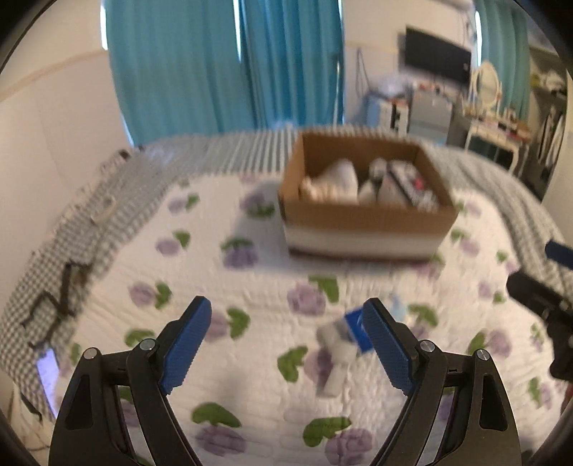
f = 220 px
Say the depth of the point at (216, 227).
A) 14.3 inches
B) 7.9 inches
A
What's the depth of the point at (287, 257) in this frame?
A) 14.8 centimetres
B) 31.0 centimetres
B
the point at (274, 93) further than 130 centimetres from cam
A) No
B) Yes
B
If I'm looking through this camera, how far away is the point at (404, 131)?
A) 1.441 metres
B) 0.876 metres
A
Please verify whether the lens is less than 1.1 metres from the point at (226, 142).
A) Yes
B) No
A
